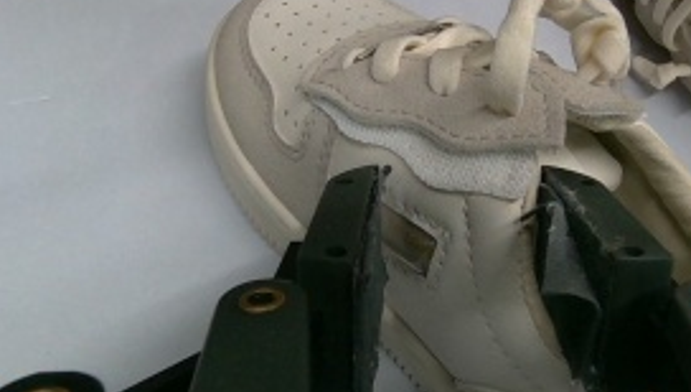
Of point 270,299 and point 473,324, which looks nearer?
point 270,299

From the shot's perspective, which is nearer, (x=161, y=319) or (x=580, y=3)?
(x=580, y=3)

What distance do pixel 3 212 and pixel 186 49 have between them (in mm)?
72

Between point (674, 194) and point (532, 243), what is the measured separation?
0.099 ft

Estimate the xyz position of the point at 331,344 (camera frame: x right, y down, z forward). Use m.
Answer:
(-0.002, 0.020, 0.075)

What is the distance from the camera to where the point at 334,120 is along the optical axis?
0.11 metres

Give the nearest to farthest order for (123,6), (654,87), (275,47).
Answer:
(275,47)
(123,6)
(654,87)

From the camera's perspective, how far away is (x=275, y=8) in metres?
0.14

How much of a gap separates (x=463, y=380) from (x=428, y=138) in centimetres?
4.4

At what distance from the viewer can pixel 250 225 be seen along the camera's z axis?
0.505 ft

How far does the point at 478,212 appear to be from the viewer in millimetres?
92

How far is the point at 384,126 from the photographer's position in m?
0.10

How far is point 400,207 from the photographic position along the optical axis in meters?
0.10

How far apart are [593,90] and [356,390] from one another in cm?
6.7

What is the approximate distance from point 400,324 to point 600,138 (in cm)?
5.5

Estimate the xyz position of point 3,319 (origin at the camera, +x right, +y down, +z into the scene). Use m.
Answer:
(-0.075, 0.027, 0.132)

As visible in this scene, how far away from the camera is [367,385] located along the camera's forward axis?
8.0 centimetres

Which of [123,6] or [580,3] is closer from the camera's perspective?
[580,3]

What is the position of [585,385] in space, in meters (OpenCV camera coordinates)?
(0.036, 0.029, 0.079)

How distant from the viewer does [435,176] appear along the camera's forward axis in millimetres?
93

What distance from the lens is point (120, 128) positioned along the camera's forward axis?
16.5 cm

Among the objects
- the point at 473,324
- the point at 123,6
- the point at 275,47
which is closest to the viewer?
the point at 473,324

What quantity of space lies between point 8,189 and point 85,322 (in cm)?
4.2
